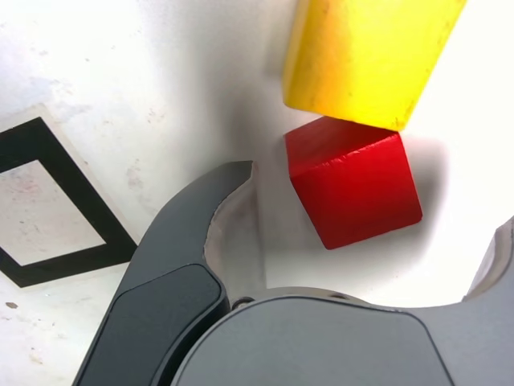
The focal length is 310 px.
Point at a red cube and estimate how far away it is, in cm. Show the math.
Position in the image: (350, 176)
Endpoints: (297, 192), (407, 158)
Size in the image = sqrt((407 - 297)^2 + (192 - 158)^2) = 115 px
Real size ≈ 3.9 cm
Depth = focal length * real size / size in the image = 310 * 3.9 / 115 = 10.5 cm
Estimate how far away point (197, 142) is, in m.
0.151
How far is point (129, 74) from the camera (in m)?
0.134
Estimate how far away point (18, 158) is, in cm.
16.2
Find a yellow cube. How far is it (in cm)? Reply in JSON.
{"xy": [361, 60], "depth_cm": 8.9}
